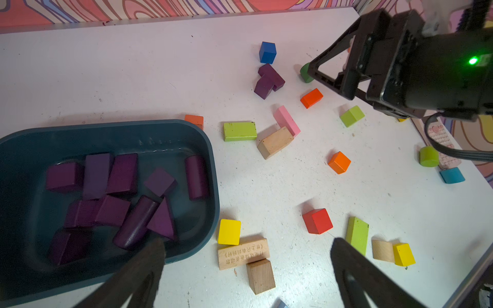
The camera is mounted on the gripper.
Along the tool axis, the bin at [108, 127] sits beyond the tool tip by 14 centimeters.
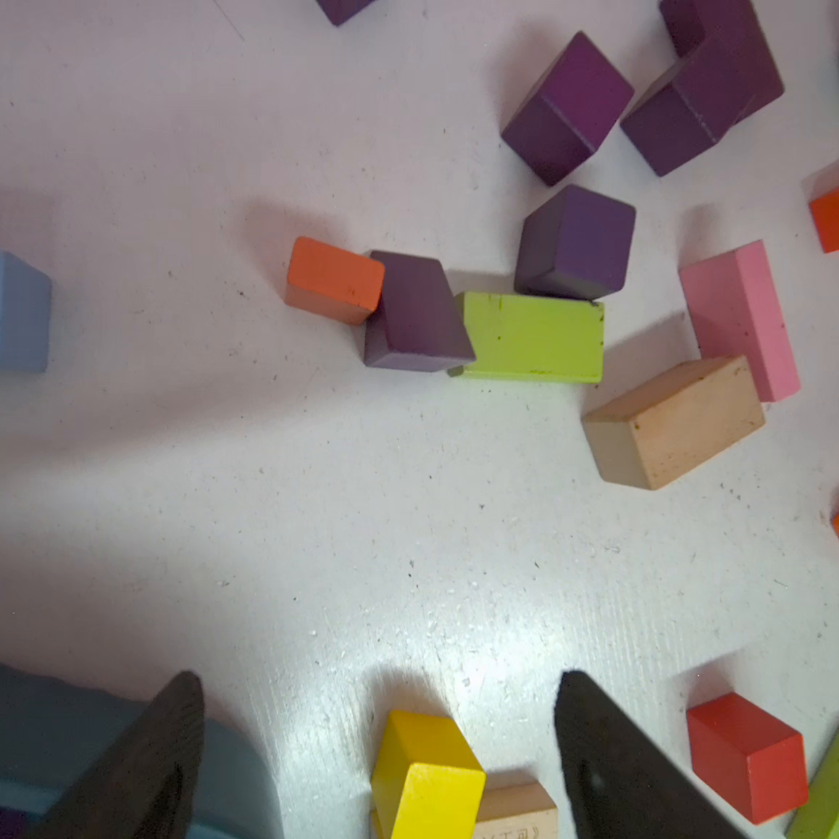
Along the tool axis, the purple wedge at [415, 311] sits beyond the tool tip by 10 centimeters.
